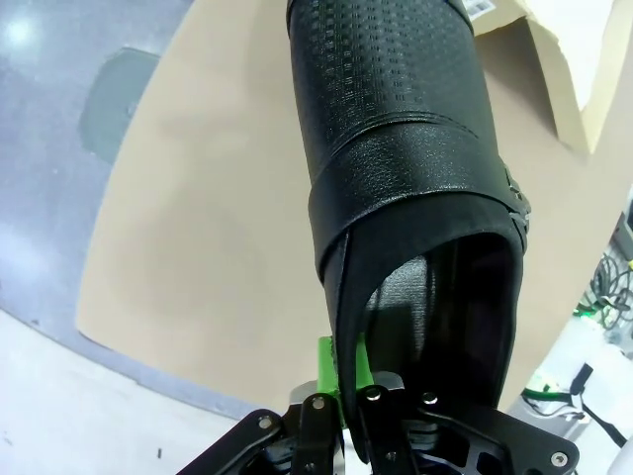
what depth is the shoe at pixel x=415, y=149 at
The depth is 90 mm.
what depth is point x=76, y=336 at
The depth is 1260 mm.
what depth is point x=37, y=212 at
The depth is 1087 mm.
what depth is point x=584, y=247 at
The depth is 403 mm.
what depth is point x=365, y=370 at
The depth is 111 mm.
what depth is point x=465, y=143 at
The depth is 94 mm.
